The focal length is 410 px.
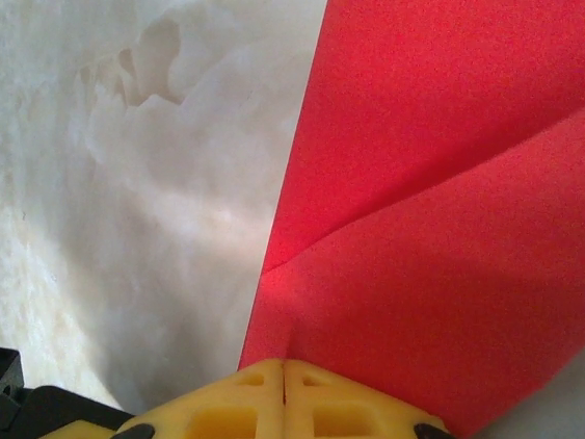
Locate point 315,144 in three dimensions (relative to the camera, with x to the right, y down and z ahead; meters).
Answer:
(0.005, -0.015, 0.084)

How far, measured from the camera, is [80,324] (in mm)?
183

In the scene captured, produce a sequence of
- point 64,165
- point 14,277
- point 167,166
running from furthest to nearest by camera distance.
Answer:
point 14,277 > point 64,165 > point 167,166

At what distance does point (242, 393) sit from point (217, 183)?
59mm

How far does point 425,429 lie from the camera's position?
0.063 meters

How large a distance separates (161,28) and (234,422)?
4.63 inches

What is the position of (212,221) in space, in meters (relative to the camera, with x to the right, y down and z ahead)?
(-0.023, 0.000, 0.115)

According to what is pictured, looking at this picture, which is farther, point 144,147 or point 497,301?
point 144,147

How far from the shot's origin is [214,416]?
0.229ft

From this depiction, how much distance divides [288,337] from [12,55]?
25.6 centimetres

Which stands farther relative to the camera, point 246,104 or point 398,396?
point 246,104

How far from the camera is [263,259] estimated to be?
0.102m

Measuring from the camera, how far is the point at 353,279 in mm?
75

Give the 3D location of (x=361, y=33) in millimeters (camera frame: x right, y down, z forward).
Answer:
(13, -35, 77)

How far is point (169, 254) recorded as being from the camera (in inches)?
5.14

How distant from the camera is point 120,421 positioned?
0.108 m

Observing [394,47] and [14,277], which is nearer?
[394,47]

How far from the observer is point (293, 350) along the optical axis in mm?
87

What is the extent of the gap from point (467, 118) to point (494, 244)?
20mm

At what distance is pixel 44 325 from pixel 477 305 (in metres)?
0.229

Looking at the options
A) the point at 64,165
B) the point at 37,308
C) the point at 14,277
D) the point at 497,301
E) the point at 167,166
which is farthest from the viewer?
the point at 14,277

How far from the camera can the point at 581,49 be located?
0.055 metres
